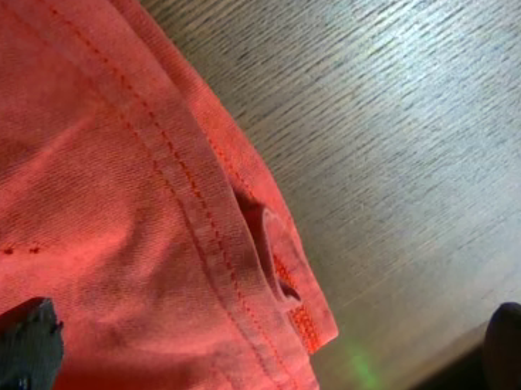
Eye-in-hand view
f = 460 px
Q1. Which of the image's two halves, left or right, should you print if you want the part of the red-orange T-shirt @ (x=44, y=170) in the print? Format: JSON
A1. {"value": "left"}

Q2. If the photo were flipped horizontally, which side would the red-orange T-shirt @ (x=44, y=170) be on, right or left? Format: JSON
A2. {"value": "right"}

